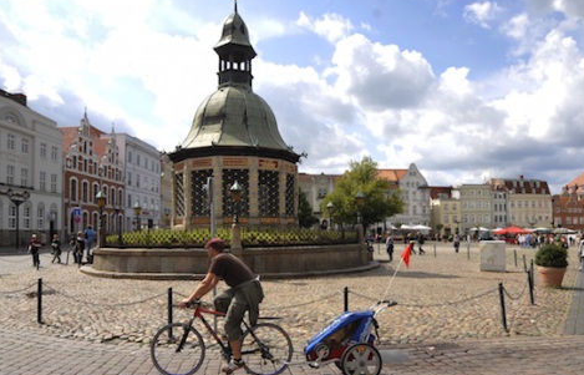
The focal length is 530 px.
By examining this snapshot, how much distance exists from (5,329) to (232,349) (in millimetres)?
5669

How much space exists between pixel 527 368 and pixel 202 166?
2151cm

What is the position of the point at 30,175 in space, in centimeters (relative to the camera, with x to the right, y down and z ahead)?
(-2464, -118, 4872)

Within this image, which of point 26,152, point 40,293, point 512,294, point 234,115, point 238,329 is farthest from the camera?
point 26,152

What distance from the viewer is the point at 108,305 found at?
479 inches

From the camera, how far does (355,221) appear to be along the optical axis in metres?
65.0

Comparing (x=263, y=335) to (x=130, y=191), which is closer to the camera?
(x=263, y=335)

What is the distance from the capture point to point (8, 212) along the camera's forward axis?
45353 mm

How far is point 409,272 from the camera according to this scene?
2304 cm

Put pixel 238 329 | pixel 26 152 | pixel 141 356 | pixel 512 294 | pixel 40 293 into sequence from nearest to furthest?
pixel 238 329, pixel 141 356, pixel 40 293, pixel 512 294, pixel 26 152

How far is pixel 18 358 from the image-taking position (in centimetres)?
765

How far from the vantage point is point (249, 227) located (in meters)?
26.5

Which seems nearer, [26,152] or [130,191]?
[26,152]

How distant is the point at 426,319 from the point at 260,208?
672 inches

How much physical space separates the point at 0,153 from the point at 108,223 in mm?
19550

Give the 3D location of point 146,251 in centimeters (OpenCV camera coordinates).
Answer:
(-519, 225, 1866)

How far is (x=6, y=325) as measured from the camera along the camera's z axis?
10193 mm

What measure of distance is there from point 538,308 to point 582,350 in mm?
4444

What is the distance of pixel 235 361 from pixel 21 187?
153ft

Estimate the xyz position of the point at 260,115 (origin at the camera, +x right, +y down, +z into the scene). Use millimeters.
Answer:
(-1742, -4027, 29031)

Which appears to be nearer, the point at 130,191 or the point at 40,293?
the point at 40,293

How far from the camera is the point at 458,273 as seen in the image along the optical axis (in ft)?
75.3

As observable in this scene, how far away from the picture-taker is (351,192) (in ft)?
213
